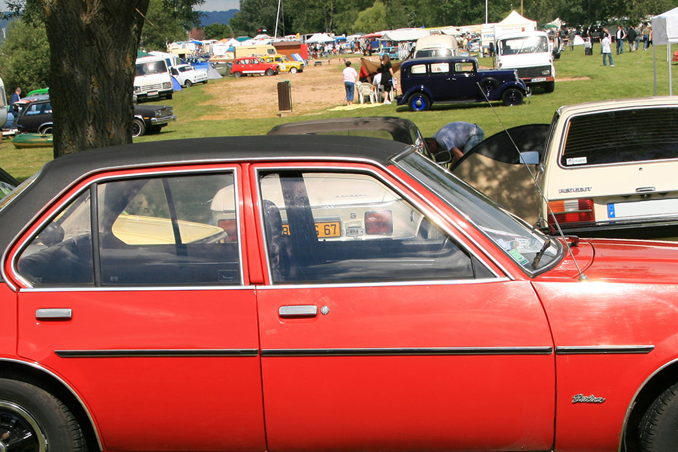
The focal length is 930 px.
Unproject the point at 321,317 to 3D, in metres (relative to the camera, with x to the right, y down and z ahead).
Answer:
(-0.07, 0.37, 3.77)

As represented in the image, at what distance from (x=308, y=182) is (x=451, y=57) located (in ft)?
92.2

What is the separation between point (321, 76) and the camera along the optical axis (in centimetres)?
5735

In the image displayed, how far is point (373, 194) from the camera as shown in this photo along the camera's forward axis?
3.97 metres

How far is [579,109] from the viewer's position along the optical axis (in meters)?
8.37

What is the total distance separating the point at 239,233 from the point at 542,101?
94.0 feet

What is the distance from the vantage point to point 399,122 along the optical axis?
458 inches

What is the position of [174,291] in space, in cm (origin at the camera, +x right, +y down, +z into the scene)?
(-70, 28, 392)

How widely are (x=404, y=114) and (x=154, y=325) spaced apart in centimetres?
2655

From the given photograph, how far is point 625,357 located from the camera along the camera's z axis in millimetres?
3629

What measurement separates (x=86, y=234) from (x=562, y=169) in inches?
201

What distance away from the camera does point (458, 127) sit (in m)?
13.5

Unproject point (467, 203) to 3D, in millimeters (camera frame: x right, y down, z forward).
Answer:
(573, -102, 4129)

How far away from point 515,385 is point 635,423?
0.59 m

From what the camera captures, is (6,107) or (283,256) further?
(6,107)

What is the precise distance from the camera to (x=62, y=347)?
12.9 feet

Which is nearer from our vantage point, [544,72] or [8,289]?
[8,289]

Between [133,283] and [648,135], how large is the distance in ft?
18.4

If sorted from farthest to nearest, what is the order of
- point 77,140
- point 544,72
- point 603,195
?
point 544,72 → point 77,140 → point 603,195

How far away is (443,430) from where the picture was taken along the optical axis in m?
3.76

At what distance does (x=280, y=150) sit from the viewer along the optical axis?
4.07 meters

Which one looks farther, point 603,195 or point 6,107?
point 6,107

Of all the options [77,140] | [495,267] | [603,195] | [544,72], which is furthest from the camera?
[544,72]
